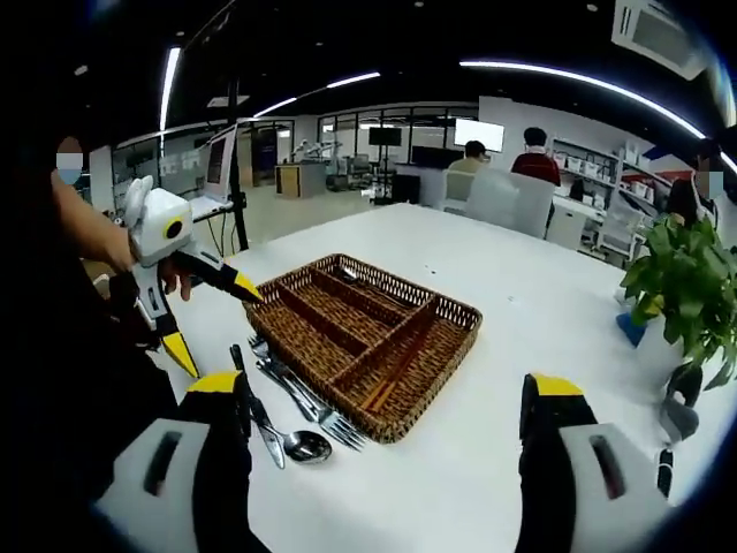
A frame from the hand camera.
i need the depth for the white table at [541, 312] 46.5 cm.
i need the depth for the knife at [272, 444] 21.8 cm.
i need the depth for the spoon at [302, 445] 20.2 cm.
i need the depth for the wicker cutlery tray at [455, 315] 41.1 cm.
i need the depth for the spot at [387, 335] 33.0 cm.
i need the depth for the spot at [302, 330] 38.9 cm.
